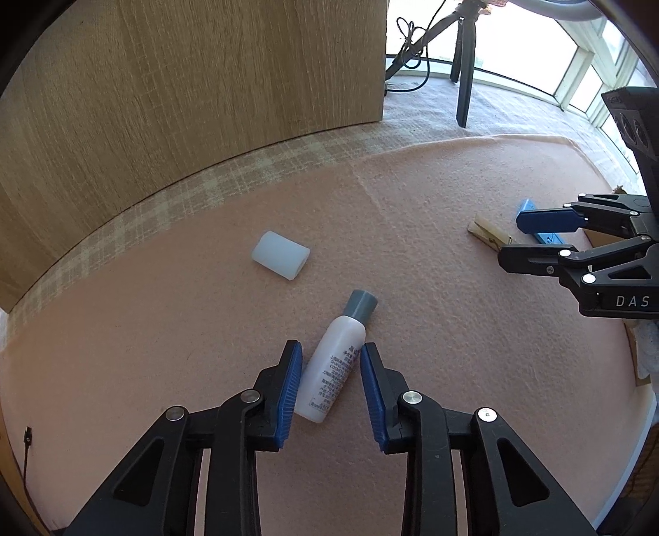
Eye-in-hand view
- Find how much deeper the surface at 159,191 is than the surface at 134,415 in this image.
Options: 0.038 m | 0.115 m | 0.066 m
- 0.066 m
- Find how much deeper the surface at 263,164 is than the surface at 324,294 in this image.
Options: 0.041 m | 0.027 m
- 0.041 m
- Find how much deeper the surface at 391,90 is than the surface at 433,235 in this image.
Options: 0.220 m | 0.140 m | 0.090 m | 0.057 m
- 0.090 m
